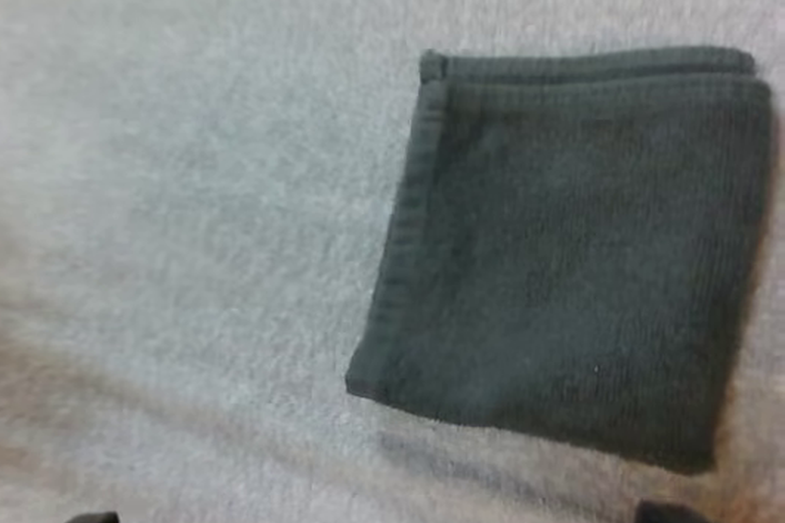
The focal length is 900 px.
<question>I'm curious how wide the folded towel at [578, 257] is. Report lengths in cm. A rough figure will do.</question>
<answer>15 cm</answer>
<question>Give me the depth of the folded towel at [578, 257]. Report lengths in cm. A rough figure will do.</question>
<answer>37 cm</answer>
